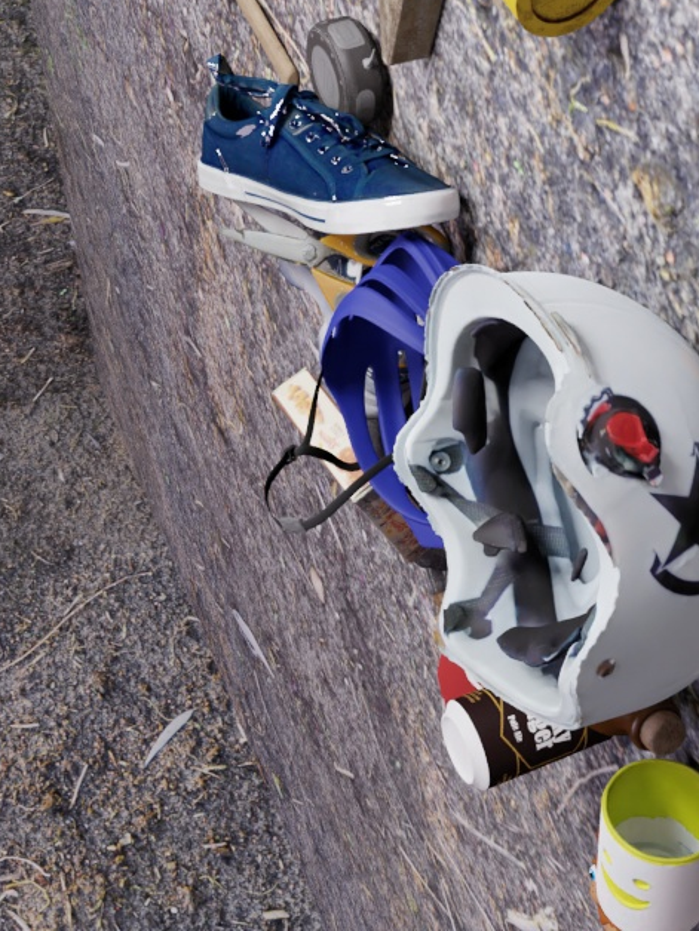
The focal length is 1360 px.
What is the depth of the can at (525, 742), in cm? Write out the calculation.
Edges: (465, 783), (596, 730)
Physical size ≈ 10.9 cm
Apparent size = √((596 − 465)² + (783 − 730)²) = 141 px
Distance = focal length × physical size ÷ apparent size = 1360 × 10.9 ÷ 141 = 105.1 cm
